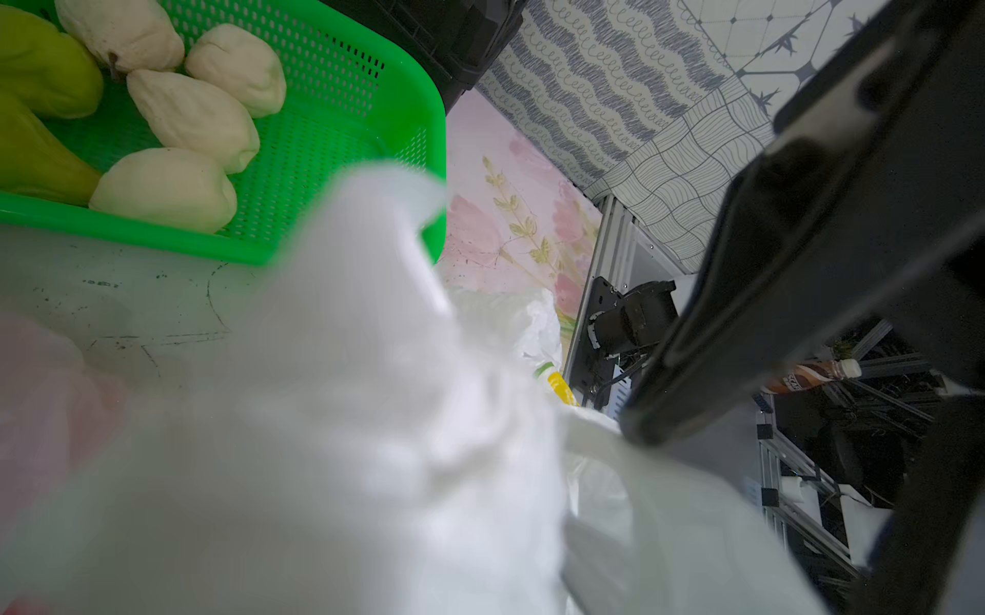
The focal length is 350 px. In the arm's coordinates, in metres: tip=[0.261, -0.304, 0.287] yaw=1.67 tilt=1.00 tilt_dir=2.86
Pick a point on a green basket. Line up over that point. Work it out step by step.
Green basket: at (364, 109)
Where the gripper would land: (331, 475)
Offset right in the picture ≈ -0.034 m (as if seen from straight overhead; perspective puts the point's pixel right of the landing spot)
Offset up in the picture ≈ 0.375 m
Picture right, in the arm's axes = (cos(yaw), sin(yaw)) = (cos(1.67), sin(1.67)) = (-0.099, 0.995)
Picture up, in the arm's axes = (-sin(yaw), cos(yaw)) = (-0.995, -0.099)
Move = offset right · picture right + offset up · picture up = -0.034 · (-0.099, 0.995) + 0.375 · (-0.995, -0.099) = (-0.370, -0.071) m
New position = tip + move = (0.261, -0.304) + (-0.370, -0.071) = (-0.109, -0.375) m
Distance to move = √((-0.370)² + (-0.071)²) = 0.377 m
Already lined up (within 0.02 m)? 0.377 ≥ 0.02, so no
